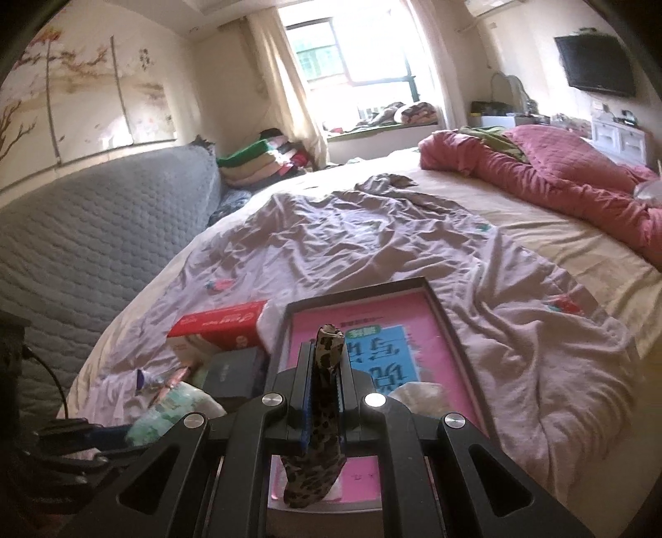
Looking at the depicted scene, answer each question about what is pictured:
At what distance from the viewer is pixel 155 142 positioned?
4.194ft

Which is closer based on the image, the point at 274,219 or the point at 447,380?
the point at 447,380

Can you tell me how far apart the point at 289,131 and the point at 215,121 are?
2.847 ft

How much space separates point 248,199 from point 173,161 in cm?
57.5

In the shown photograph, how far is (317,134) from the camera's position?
2.343m

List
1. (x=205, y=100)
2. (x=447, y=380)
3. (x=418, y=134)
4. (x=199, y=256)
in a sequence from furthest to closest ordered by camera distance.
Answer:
(x=418, y=134) > (x=205, y=100) > (x=199, y=256) > (x=447, y=380)

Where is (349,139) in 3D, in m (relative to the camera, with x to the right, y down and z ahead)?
(0.269, -1.681, 2.646)

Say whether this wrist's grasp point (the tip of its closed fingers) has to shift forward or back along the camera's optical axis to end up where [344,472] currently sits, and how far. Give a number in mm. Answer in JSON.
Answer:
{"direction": "forward", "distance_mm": 66}

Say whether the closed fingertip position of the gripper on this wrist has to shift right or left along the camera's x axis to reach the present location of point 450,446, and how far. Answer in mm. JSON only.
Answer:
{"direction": "right", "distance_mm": 34}

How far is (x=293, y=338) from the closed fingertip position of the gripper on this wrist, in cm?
25.3

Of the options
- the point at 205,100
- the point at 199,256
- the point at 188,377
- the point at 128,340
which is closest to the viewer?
the point at 188,377

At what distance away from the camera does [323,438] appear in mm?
99

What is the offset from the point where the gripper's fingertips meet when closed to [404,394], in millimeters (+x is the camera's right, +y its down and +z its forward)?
(77, 75, 101)

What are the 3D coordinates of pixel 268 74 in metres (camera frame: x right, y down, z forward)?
(-0.620, -2.246, 2.023)

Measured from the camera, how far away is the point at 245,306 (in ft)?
1.176

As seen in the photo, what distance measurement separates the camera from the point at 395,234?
1.740 feet

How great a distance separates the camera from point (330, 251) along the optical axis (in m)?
0.605

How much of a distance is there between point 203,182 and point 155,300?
111.2 cm

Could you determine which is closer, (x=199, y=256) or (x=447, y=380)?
(x=447, y=380)

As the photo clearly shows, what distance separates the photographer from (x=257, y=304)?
0.354 metres

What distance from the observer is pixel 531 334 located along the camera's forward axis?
0.747ft

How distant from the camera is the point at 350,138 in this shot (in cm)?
264.1

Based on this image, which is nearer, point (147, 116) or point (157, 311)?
point (157, 311)

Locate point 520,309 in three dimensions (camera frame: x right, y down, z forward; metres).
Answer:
(0.268, 0.037, 0.278)

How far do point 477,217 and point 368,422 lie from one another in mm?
648

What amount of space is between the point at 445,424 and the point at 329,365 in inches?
2.04

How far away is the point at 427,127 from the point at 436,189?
7.931 ft
